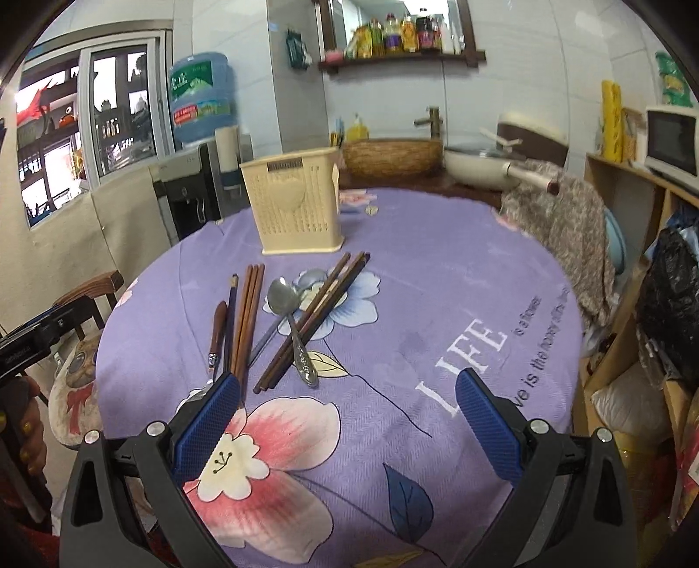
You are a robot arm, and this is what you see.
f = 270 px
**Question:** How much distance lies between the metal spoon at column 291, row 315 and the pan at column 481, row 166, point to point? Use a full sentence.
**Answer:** In the real scene, the metal spoon at column 291, row 315 and the pan at column 481, row 166 are separated by 0.687 m, point to point.

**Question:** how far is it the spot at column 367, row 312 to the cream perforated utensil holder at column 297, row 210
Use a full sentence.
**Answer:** The Euclidean distance from the spot at column 367, row 312 to the cream perforated utensil holder at column 297, row 210 measures 0.198 m.

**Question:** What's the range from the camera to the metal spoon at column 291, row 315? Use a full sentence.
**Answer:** The camera is separated from the metal spoon at column 291, row 315 by 0.280 m.

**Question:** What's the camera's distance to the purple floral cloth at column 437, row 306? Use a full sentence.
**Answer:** By my estimate, the purple floral cloth at column 437, row 306 is 0.261 m from the camera.

